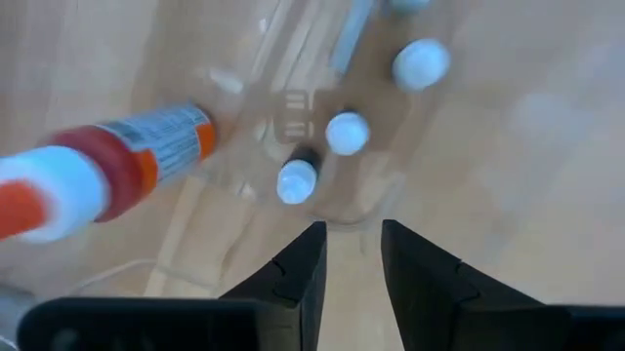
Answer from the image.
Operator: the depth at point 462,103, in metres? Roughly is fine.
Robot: 0.18
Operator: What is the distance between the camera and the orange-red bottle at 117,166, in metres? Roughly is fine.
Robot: 0.11
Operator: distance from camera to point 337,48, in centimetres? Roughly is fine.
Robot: 17
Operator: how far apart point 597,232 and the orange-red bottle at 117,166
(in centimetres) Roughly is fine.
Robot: 26
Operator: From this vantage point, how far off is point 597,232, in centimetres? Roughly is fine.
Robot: 19
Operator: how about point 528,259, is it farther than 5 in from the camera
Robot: Yes.
